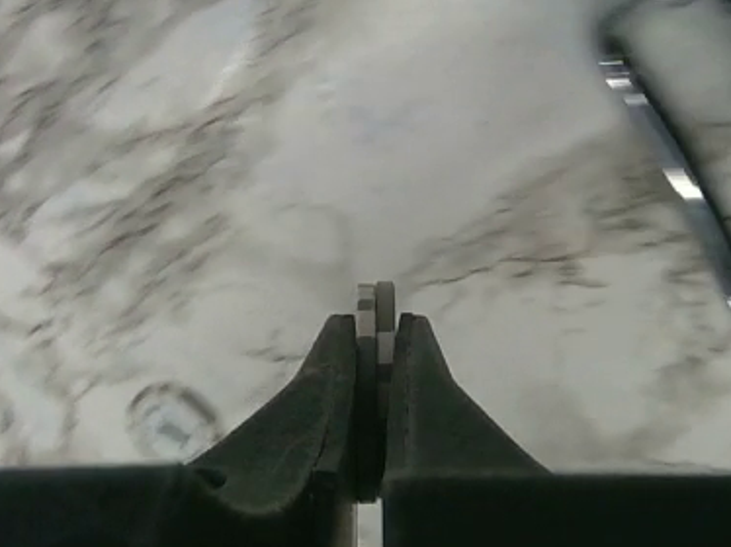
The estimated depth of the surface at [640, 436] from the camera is 236 millimeters.
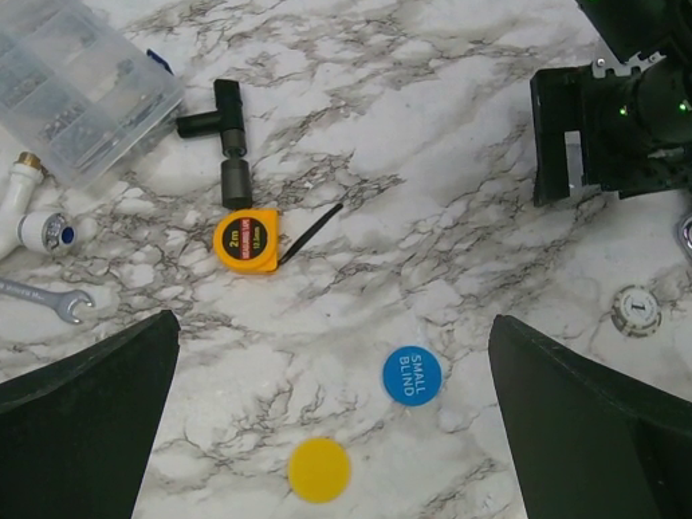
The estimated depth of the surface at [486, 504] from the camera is 419 millimeters.
